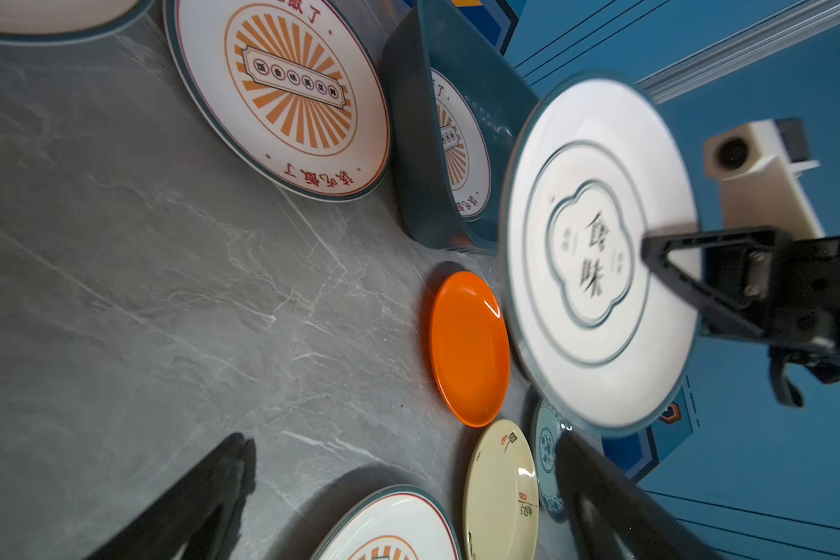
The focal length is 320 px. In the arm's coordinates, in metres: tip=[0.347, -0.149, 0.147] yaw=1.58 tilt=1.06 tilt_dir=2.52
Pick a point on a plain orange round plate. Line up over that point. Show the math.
Plain orange round plate: at (468, 333)
Going straight down, the gripper lands at: (227, 420)
Offset right in the picture: about 0.243 m
Offset up in the picture: about 0.066 m
Picture right, in the arm's axes = (cos(yaw), sin(yaw)) = (cos(1.58), sin(1.58)) = (-0.009, 1.000)
Picture up, in the arm's axes = (-sin(yaw), cos(yaw)) = (-1.000, -0.009)
Move = offset right * picture right + offset up * picture up = 0.243 * (-0.009, 1.000) + 0.066 * (-1.000, -0.009) = (-0.068, 0.242) m
Goal = tip + move = (0.347, -0.149) + (-0.068, 0.242) = (0.279, 0.093) m
Length of the move = sqrt((-0.068)^2 + 0.242^2) = 0.251 m
Lined up already (within 0.02 m)? 0.251 >= 0.02, so no
